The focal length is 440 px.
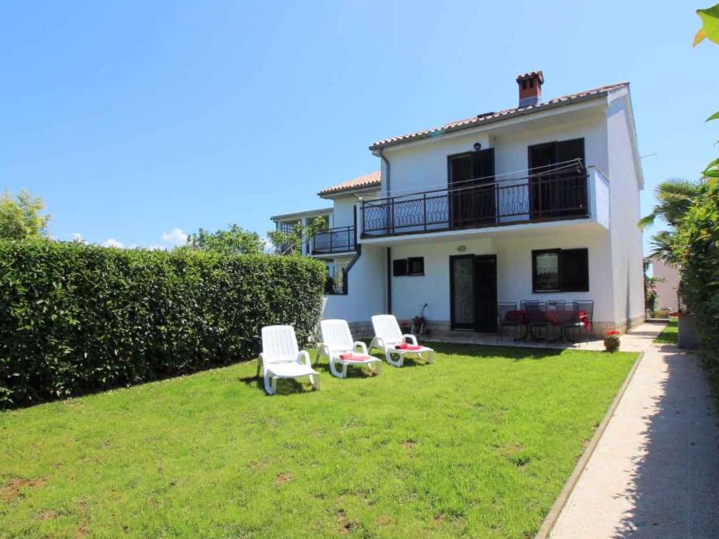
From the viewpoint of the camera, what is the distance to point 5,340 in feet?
23.3

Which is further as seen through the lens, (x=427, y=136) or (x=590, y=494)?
(x=427, y=136)

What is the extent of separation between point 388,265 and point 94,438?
12.5 m

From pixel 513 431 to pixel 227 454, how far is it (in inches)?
134

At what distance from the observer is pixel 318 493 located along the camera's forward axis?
406 centimetres

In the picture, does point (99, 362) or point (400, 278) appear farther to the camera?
point (400, 278)

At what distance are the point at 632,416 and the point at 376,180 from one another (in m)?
16.5

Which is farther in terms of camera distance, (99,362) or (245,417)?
(99,362)

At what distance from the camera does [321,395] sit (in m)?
7.74

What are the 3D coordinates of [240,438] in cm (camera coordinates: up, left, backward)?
(-214, 150, -565)

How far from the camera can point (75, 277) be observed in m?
8.00

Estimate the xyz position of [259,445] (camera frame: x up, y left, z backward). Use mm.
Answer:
(-2116, 1191, -5367)

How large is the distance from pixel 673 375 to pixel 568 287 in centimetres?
567

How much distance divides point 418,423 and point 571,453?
1.92 metres

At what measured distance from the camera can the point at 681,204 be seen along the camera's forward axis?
53.4 feet

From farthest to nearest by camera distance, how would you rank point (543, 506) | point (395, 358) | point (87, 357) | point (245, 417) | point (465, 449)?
point (395, 358), point (87, 357), point (245, 417), point (465, 449), point (543, 506)

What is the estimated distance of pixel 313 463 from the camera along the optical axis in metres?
4.73

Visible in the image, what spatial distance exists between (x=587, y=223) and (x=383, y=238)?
21.8 feet

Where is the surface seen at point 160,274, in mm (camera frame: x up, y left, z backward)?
(-91, 4116, -9297)

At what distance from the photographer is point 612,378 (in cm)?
805

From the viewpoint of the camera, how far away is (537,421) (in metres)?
5.73

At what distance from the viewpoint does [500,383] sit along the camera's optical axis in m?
8.00

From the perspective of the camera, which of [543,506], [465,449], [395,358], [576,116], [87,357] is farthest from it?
[576,116]
